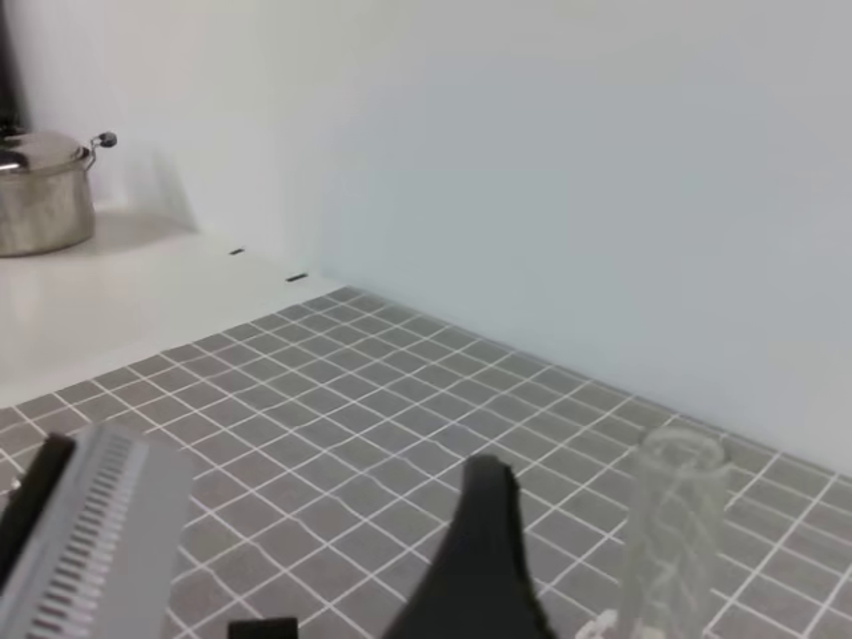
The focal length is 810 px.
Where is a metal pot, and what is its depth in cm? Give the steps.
Location: (45, 199)
Endpoints: (58, 133), (58, 248)
Apparent size = 248 - 133 = 115 px
True size ≈ 18.0 cm
Distance from the camera = focal length * true size / apparent size = 810 * 18.0 / 115 = 126.8 cm
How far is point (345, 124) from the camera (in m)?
0.985
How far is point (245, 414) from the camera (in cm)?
76.4
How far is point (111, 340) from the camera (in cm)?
92.7
